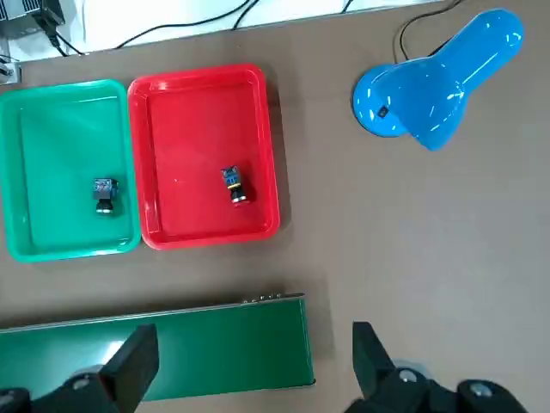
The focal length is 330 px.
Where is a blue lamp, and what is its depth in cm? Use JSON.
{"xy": [417, 96], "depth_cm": 34.2}
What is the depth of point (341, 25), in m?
0.648
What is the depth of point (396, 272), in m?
0.642
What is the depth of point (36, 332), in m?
0.592
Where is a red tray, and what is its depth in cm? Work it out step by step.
Position in the image: (199, 120)
Endpoints: (195, 71), (212, 244)
Size in pixels = √((212 − 195)² + (244 − 71)²) = 174 px
Physical size ≈ 32.6 cm
Distance from the camera = focal length × physical size ÷ size in pixels = 330 × 32.6 ÷ 174 = 61.8 cm
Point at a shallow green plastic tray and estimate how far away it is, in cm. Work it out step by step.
Position in the image: (65, 132)
Endpoints: (58, 86), (75, 256)
Size in pixels = √((75 − 58)² + (256 − 86)²) = 171 px
Physical size ≈ 32.8 cm
Distance from the camera = focal length × physical size ÷ size in pixels = 330 × 32.8 ÷ 171 = 63.3 cm
